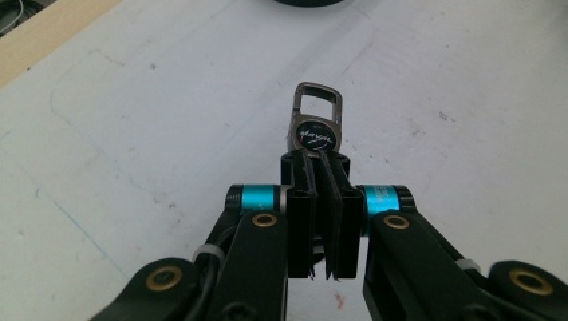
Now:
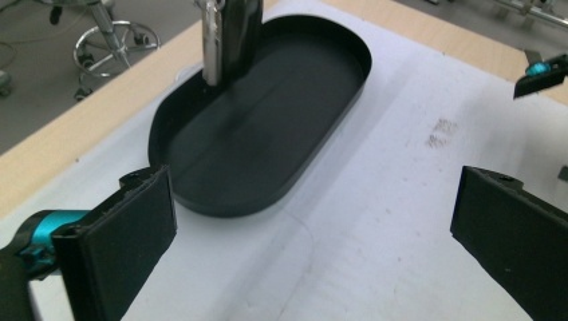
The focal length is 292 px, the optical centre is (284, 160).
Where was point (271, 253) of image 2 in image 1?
[339, 32]
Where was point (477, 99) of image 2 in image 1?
out of view
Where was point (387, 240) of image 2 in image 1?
[439, 32]
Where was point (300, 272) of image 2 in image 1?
[363, 46]
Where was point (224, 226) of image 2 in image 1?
[301, 13]
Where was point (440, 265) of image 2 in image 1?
[482, 53]
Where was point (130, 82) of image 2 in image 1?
out of view
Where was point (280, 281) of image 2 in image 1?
[346, 50]
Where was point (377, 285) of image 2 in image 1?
[425, 60]
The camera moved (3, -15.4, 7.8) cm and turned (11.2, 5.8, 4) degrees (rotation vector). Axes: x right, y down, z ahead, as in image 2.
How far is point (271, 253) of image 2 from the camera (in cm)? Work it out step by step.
Same point in image 1: (339, 32)
Lens distortion: small
Corrected for the turn = (339, 32) rotated by (-11.2, -5.8, -4) degrees = (300, 94)
Shift in y = 94 - 253 = -159 px
Pixels from centre = 94 - 160 = -66 px
Depth = (focal length * move down - pixels from centre * move ahead) / shift = (292 * (-15.4) - (-66) * 7.8) / (-159) = (-4496.8 - (-514.8)) / (-159) = -3982 / (-159) = 25.0 cm
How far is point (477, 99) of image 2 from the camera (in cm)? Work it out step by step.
Same point in image 1: out of view, so can't triangulate
Estimated depth: about 36.4 cm
